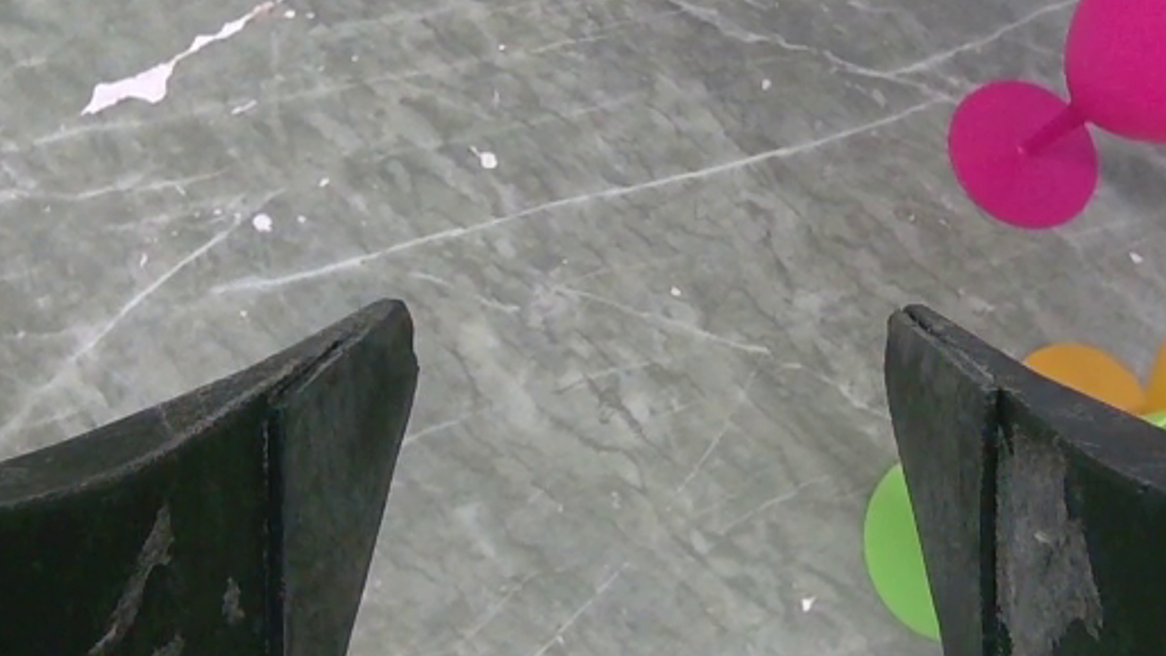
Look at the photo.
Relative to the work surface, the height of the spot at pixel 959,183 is 0 cm.
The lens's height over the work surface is 37 cm.
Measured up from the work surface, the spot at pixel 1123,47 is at 13 cm.
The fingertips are 22 cm off the work surface.
